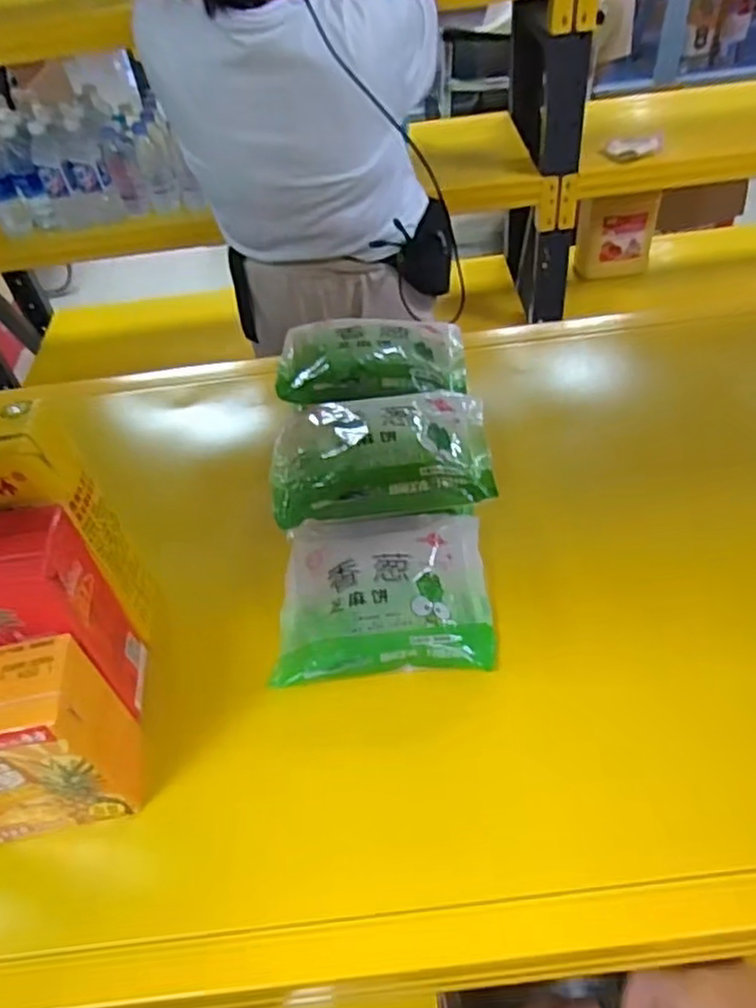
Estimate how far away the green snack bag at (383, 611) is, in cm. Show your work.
Edges: (281, 607), (492, 607)
Real size ~ 10.5 cm
Apparent size = 492 - 281 = 211 px
Focal length ~ 700 px
Distance = focal length * real size / apparent size = 700 * 10.5 / 211 = 34.8 cm
